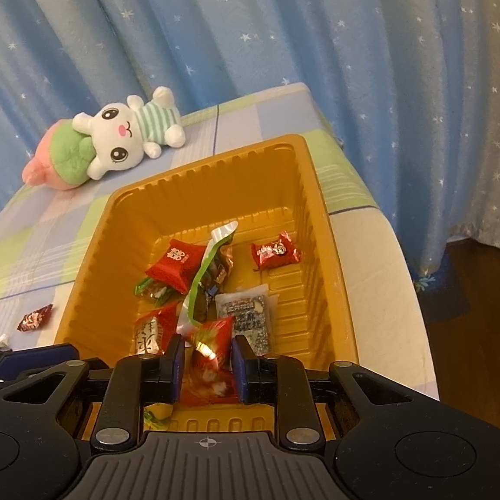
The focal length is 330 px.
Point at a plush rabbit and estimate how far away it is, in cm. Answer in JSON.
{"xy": [124, 133], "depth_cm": 49.8}
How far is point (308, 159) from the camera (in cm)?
25.3
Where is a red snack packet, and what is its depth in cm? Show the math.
Pixel: (279, 253)
Endpoints: (254, 260), (294, 245)
Apparent size = √((294 - 254)² + (260 - 245)²) = 43 px
Real size ≈ 3.8 cm
Distance = focal length × real size / apparent size = 330 × 3.8 / 43 = 29.2 cm
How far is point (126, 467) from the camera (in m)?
0.05
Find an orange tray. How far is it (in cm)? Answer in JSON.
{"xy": [264, 186], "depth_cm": 31.3}
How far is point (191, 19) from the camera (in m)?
0.55
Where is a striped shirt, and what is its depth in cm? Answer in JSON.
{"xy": [156, 119], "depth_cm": 50.7}
